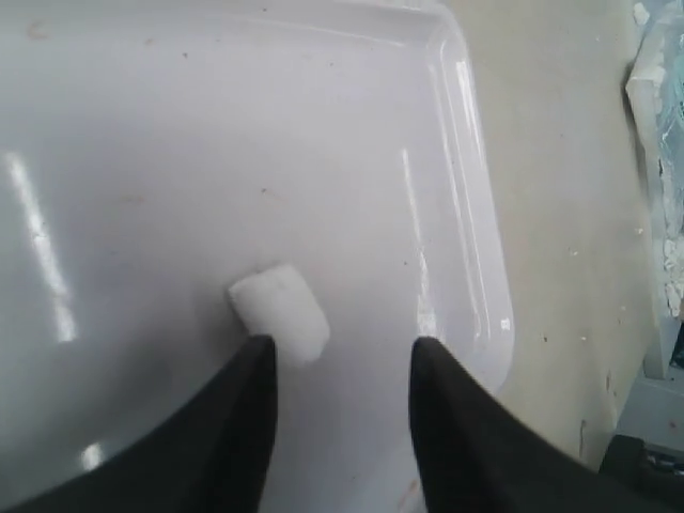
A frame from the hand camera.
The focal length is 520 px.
Looking at this photo, what's the depth of the spot at pixel <424, 448> (cm)?
approx. 10.4 cm
Looking at this photo, what's the depth of the spot at pixel <361, 25> (cm)?
approx. 20.8 cm
Looking at this photo, what's the depth of the spot at pixel <255, 75> (cm)?
approx. 16.2 cm
Looking at this photo, what's the depth of the spot at pixel <167, 91> (cm)?
approx. 13.6 cm
Looking at this photo, what's the depth of the spot at pixel <362, 368> (cm)?
approx. 19.4 cm
